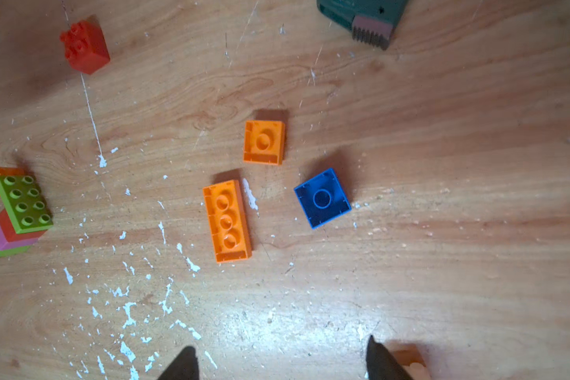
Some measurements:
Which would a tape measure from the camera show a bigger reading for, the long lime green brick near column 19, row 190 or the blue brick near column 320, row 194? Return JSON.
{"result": "the long lime green brick"}
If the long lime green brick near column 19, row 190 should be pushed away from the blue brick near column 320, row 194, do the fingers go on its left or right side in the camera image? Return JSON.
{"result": "right"}
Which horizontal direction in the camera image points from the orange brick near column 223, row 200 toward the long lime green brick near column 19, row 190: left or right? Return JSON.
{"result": "left"}
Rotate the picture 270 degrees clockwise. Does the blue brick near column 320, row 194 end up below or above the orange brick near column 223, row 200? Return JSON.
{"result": "above"}
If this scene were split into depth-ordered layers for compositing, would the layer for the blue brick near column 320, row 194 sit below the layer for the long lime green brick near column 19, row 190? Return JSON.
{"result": "no"}
